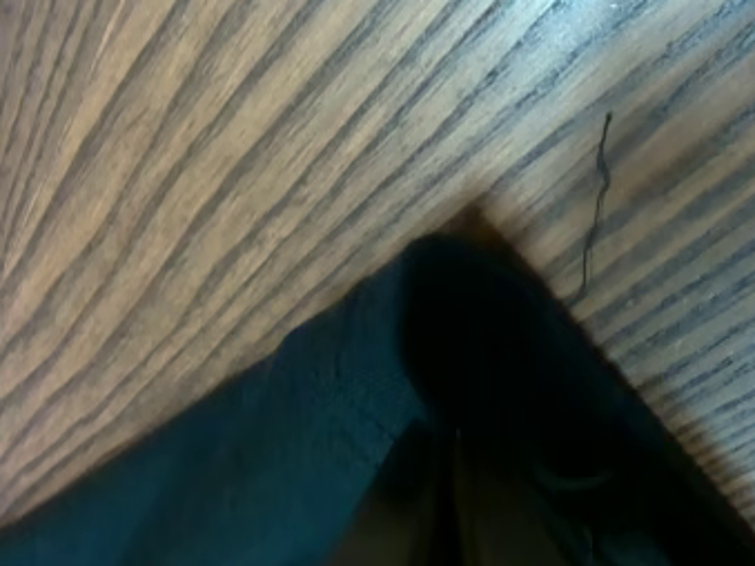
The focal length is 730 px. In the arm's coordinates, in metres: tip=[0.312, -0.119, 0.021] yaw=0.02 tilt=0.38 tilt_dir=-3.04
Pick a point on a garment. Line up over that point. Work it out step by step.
Garment: at (502, 504)
Spot straight below the gripper: (507, 339)
Error right in the image ≈ 0.013 m
Error up in the image ≈ 0.017 m (measured parallel to the ground, though from here the point appears below the landing spot)
Image right, in the arm's axes = (cos(yaw), sin(yaw)) = (cos(0.02), sin(0.02)) = (1.000, 0.020)
Image up, in the arm's axes = (-sin(yaw), cos(yaw)) = (-0.020, 1.000)
Move = error right × image right + error up × image up = 0.013 × (1.000, 0.020) + 0.017 × (-0.020, 1.000) = (0.013, 0.017) m
New position = tip + move = (0.312, -0.119) + (0.013, 0.017) = (0.325, -0.102) m
Length of the move = √(0.013² + 0.017²) = 0.021 m
Lined up before moving (within 0.02 m)? 0.021 ≥ 0.02, so no
